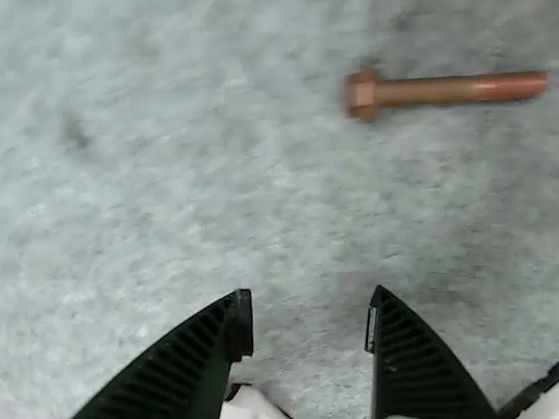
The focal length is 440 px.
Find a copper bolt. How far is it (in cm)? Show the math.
Position in the image: (445, 89)
Edge pixels: (344, 94), (539, 94)
Size in pixels = 539 - 344 = 195 px
True size: about 7.5 cm
Distance from the camera = focal length * true size / size in pixels = 440 * 7.5 / 195 = 16.9 cm
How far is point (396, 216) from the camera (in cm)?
20.5
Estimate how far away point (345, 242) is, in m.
0.212
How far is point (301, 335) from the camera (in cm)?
23.9
